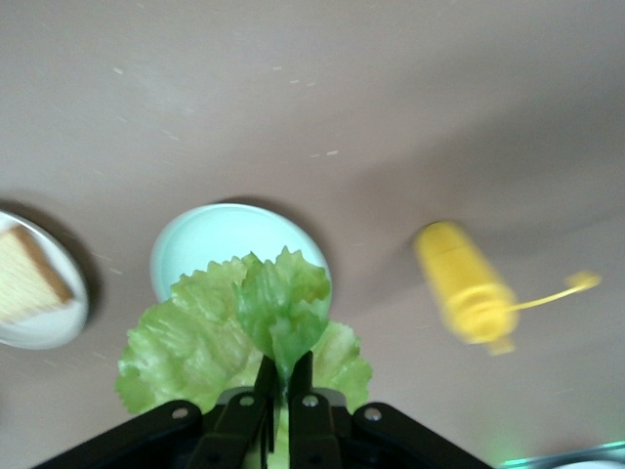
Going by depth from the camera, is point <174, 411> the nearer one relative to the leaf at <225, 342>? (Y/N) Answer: Y.
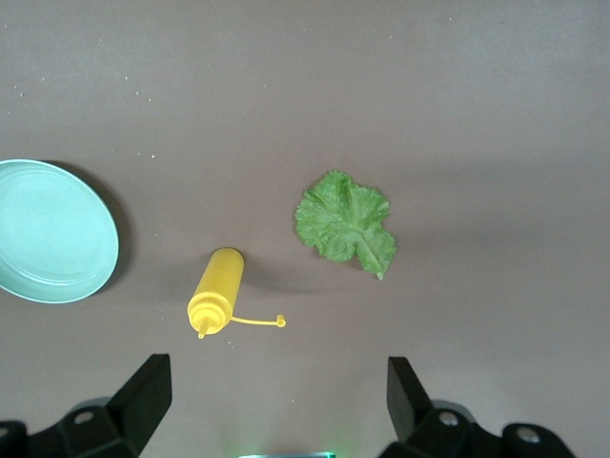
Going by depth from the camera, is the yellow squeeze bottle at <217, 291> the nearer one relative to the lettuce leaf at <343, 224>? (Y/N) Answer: Y.
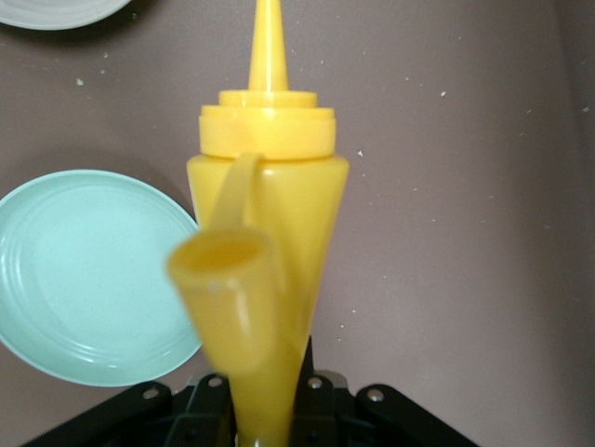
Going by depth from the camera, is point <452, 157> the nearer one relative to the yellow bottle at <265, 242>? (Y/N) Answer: N.
